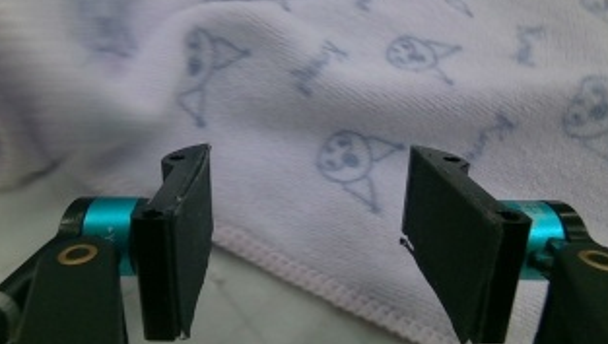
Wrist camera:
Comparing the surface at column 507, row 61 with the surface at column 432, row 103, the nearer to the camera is the surface at column 432, row 103.
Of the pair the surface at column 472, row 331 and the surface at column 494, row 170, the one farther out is the surface at column 494, row 170.
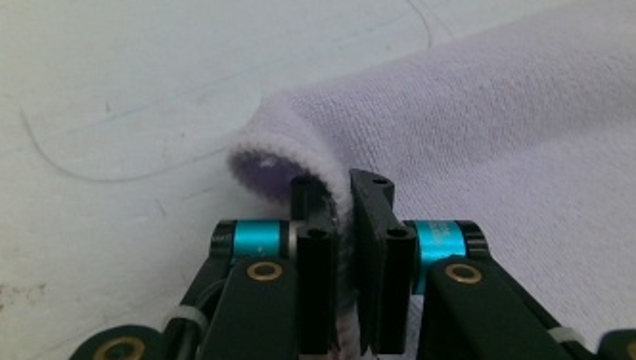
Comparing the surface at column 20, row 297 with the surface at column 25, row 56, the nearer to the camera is the surface at column 20, row 297.
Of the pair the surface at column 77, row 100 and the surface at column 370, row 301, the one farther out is the surface at column 77, row 100.
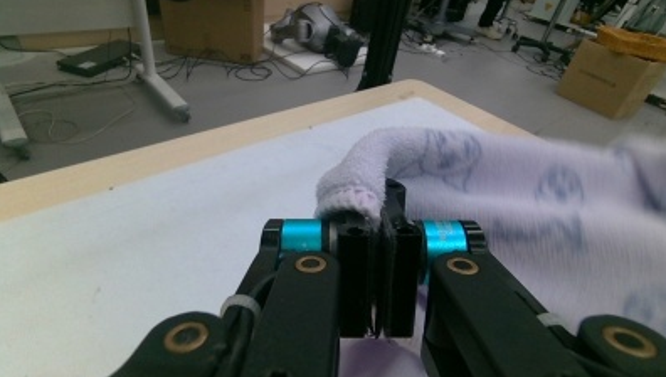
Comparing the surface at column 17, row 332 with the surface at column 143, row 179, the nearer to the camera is the surface at column 17, row 332.
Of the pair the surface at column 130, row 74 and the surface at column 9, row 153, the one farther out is the surface at column 130, row 74.
